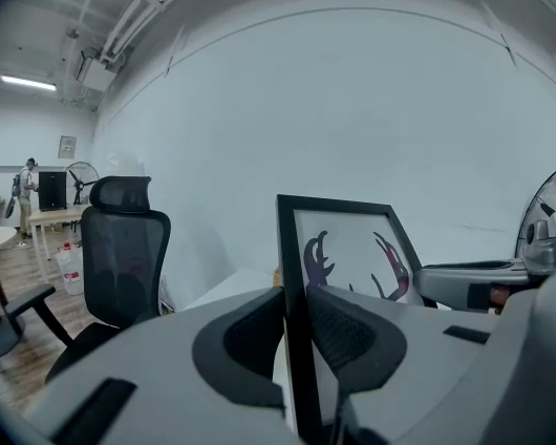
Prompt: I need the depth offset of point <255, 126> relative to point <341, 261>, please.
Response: Around 49.9cm deeper.

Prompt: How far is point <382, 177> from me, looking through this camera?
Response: Approximately 47.1cm.

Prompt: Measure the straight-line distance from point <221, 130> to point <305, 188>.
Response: They're about 52.7cm apart.

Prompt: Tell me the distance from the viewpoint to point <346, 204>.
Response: Close to 15.3cm.

